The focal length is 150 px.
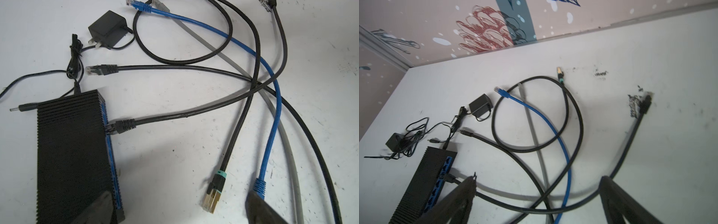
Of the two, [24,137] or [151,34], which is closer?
[24,137]

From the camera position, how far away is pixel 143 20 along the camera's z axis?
283 mm

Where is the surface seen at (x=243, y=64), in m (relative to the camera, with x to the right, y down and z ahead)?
(0.113, -0.078, 0.268)

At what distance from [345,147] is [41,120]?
0.398m

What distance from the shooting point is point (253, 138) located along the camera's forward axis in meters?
0.213

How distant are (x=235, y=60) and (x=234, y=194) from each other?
0.658ft

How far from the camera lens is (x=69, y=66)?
20.7cm

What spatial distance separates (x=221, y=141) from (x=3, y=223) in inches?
9.70

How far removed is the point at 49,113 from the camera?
0.169m

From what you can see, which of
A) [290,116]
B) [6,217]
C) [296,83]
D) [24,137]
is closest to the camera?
[6,217]

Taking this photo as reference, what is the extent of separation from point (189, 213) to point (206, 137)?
86 millimetres

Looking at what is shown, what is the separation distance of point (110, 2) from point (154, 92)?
0.212 meters

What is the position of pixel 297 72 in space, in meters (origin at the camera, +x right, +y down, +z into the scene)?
(0.211, -0.067, 0.275)

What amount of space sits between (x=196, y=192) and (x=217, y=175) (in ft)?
0.098

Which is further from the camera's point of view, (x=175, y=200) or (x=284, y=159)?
(x=284, y=159)

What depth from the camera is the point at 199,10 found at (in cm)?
31.5

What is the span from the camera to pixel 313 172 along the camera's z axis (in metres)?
0.203

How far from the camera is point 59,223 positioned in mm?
131

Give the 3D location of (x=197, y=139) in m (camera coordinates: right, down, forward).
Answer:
(0.024, 0.035, 0.203)

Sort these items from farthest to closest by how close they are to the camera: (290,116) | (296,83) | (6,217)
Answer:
(296,83)
(290,116)
(6,217)

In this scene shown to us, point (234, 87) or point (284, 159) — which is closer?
point (284, 159)

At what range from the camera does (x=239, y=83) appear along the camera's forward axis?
250 millimetres

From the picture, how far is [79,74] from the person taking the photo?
8.73 inches
